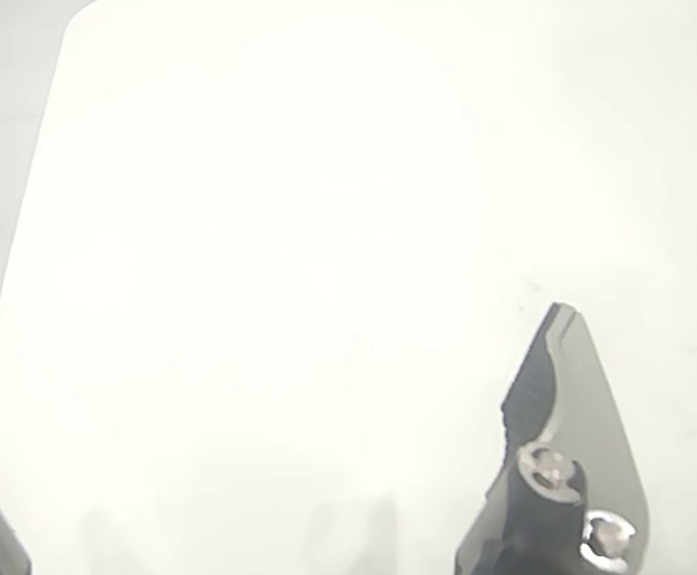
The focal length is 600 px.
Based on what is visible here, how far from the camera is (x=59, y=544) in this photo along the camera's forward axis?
0.838 feet

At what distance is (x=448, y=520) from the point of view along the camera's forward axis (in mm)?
265

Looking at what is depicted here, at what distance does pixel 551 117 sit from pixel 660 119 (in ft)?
0.208

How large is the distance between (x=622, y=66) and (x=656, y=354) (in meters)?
0.218

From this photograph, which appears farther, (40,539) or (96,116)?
(96,116)

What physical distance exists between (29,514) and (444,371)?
0.212 m

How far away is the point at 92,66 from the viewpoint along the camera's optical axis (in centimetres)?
45.0

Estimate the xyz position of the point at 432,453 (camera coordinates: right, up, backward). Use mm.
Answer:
(37, -75, -281)

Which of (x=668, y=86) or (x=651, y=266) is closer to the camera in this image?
(x=651, y=266)

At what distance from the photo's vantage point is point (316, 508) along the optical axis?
267 mm

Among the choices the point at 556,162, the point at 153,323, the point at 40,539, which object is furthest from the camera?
the point at 556,162

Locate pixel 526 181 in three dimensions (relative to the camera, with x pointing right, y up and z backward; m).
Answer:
(0.103, 0.062, -0.372)

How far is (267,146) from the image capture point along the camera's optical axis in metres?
0.395

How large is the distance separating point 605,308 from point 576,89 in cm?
17.0

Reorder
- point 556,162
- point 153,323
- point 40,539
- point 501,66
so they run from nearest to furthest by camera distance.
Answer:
point 40,539
point 153,323
point 556,162
point 501,66

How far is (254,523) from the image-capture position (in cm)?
26.3

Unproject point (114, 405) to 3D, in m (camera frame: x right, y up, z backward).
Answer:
(-0.120, -0.061, -0.293)

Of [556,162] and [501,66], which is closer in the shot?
[556,162]

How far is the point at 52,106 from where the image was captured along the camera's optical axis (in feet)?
1.396

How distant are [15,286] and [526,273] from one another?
294 millimetres

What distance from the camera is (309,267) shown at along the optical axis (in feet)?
1.117

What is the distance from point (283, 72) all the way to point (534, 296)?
241 mm

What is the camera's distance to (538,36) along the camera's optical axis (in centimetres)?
44.9
